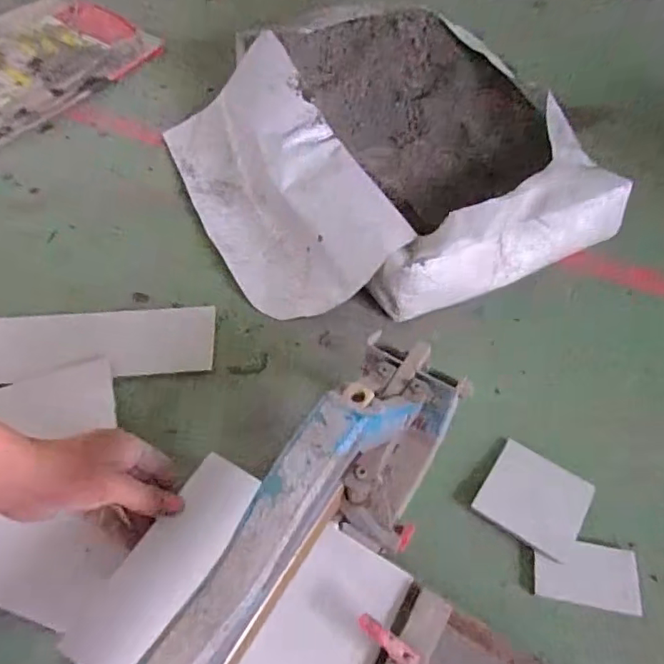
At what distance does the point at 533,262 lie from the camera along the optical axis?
75.2cm

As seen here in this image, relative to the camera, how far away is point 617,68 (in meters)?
1.542

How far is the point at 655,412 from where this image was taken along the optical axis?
25.25 inches

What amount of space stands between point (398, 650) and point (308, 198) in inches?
23.02

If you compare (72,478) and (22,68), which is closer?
(72,478)

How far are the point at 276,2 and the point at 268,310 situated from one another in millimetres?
961

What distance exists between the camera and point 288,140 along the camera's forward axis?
82.9 cm

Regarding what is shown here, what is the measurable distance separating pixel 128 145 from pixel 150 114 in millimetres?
90

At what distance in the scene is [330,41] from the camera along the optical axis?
993mm

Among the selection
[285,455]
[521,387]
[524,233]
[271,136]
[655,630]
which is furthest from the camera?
[271,136]

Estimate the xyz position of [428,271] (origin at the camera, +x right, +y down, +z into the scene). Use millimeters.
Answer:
(118, -74, 655)

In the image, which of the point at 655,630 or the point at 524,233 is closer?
the point at 655,630

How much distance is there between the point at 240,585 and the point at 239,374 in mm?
384

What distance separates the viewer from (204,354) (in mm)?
678

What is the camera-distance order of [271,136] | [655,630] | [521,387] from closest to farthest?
[655,630]
[521,387]
[271,136]

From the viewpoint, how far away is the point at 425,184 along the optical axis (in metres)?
0.900

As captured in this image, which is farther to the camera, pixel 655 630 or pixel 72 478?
pixel 655 630

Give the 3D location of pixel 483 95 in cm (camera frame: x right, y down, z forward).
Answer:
(27.9, -43.4, 97.4)

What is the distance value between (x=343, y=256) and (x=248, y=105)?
36.5 cm

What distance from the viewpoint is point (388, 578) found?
489mm

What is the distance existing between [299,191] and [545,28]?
1.110 metres

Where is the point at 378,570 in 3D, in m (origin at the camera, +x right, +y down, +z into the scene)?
(0.043, 0.219, 0.494)

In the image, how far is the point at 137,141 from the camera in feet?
3.153
